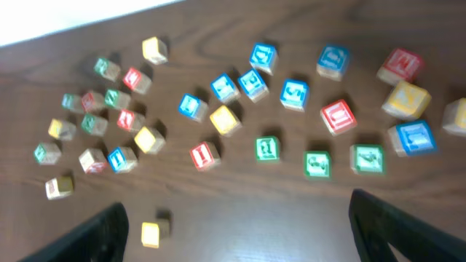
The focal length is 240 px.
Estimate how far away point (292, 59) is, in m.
0.353
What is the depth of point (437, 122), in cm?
28.3
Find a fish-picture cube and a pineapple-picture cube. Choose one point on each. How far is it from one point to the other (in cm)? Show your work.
Fish-picture cube: pixel (400, 68), depth ≈ 27.7 cm
Pineapple-picture cube: pixel (149, 140), depth ≈ 38.3 cm
Offset in the image plane ≈ 34.5 cm
Depth offset = 38.3 − 27.7 = 10.6 cm
Distance = √(offset in the image plane² + depth offset²) = √(34.5² + 10.6²) = 36.1 cm
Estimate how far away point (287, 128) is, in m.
0.342
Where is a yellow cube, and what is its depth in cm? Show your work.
Pixel: (226, 122)
Opposite edges: (215, 110), (233, 131)
Span in the image = √((233 − 215)² + (131 − 110)²) = 28 px
Actual span ≈ 4.0 cm
Depth = focal length × actual span ÷ span in the image = 240 × 4.0 ÷ 28 = 34.3 cm
